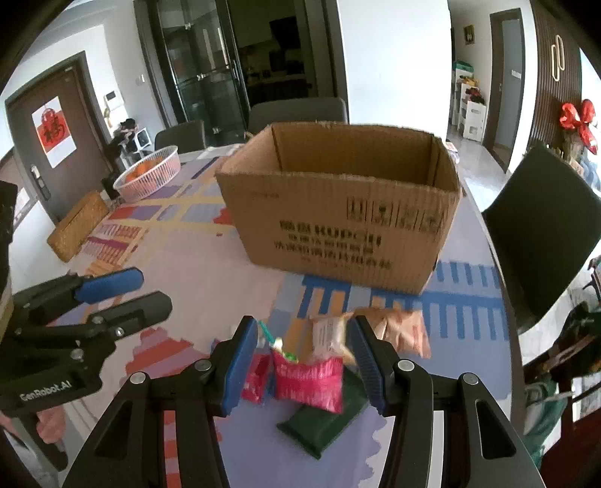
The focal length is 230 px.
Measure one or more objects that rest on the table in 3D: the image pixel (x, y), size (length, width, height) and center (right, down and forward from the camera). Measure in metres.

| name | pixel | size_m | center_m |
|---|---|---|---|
| red snack packet | [318, 384] | [0.061, 0.044, 0.051] | [0.008, 0.126, 0.178] |

